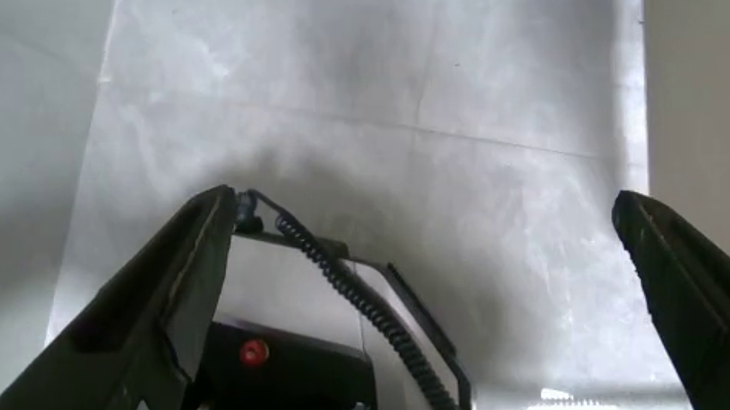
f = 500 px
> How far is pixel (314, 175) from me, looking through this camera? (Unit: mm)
782 mm.
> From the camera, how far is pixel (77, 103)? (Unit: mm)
854 mm.
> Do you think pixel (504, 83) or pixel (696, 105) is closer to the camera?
Pixel (696, 105).
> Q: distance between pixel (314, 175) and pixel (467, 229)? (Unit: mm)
249 mm.
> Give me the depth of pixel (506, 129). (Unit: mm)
720 mm.
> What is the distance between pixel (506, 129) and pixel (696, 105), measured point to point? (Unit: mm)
297 mm.
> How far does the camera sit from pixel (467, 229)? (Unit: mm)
720 mm.
